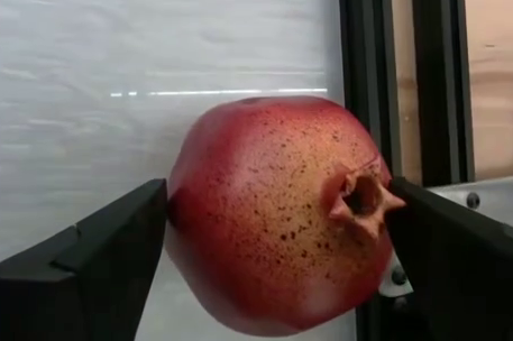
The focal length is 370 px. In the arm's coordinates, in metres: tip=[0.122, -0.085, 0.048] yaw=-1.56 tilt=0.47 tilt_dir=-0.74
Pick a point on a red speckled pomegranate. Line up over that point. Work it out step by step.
Red speckled pomegranate: at (275, 217)
Where the gripper would land: (285, 201)
Offset right in the picture: about -0.009 m
Offset up in the picture: about -0.001 m
Picture right, in the arm's axes = (cos(yaw), sin(yaw)) = (cos(-1.56), sin(-1.56)) = (0.011, -1.000)
Picture up, in the arm's axes = (-sin(yaw), cos(yaw)) = (1.000, 0.011)
Move = offset right * picture right + offset up * picture up = -0.009 * (0.011, -1.000) + (-0.001) * (1.000, 0.011) = (-0.001, 0.009) m
Goal = tip + move = (0.122, -0.085) + (-0.001, 0.009) = (0.121, -0.076) m
Distance to move = sqrt((-0.001)^2 + 0.009^2) = 0.009 m
Lined up before the move (within 0.02 m)? 0.009 < 0.02, so yes
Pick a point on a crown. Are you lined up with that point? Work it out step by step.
Crown: at (359, 197)
Where the gripper would land: (285, 201)
Offset right in the picture: about 0.015 m
Offset up in the picture: about 0.003 m
Picture right, in the arm's axes = (cos(yaw), sin(yaw)) = (cos(-1.56), sin(-1.56)) = (0.011, -1.000)
Picture up, in the arm's axes = (-sin(yaw), cos(yaw)) = (1.000, 0.011)
Move = offset right * picture right + offset up * picture up = 0.015 * (0.011, -1.000) + 0.003 * (1.000, 0.011) = (0.003, -0.015) m
Goal = tip + move = (0.122, -0.085) + (0.003, -0.015) = (0.125, -0.100) m
Distance to move = sqrt(0.003^2 + (-0.015)^2) = 0.015 m
Lined up (within 0.02 m)? 0.015 < 0.02, so yes
